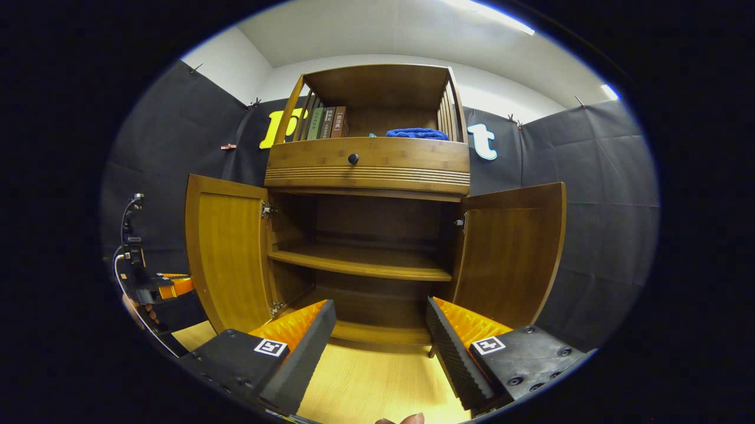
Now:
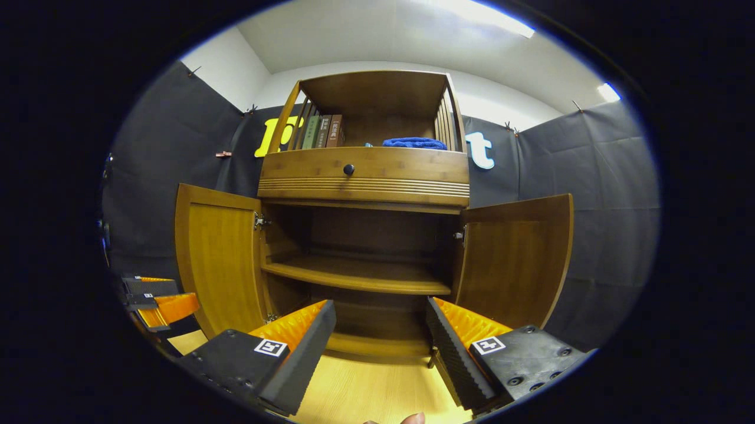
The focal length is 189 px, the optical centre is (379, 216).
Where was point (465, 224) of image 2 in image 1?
[465, 211]
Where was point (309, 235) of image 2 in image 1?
[315, 224]
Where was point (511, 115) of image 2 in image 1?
[514, 108]
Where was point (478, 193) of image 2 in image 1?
[481, 183]
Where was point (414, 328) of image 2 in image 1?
[416, 316]
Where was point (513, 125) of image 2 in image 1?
[516, 118]
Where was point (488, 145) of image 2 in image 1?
[491, 136]
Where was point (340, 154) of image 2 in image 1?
[345, 144]
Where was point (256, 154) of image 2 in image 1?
[261, 146]
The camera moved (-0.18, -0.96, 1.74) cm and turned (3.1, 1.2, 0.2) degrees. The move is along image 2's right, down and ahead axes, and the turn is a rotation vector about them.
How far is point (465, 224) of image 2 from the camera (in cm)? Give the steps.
Match in image 1: (465, 211)
Lens distortion: small
With the camera's turn undone = (465, 211) rotated by (-3.1, -1.2, -0.2) degrees = (460, 221)
Parallax in x = 460 - 465 = -5 px, too small to triangulate
Estimated depth: about 38.7 cm
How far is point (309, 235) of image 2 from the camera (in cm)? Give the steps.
Match in image 1: (315, 224)
Lens distortion: small
With the camera's turn undone = (315, 224) rotated by (-3.1, -1.2, -0.2) degrees = (310, 235)
Parallax in x = 310 - 309 = 1 px, too small to triangulate
Estimated depth: about 78.4 cm
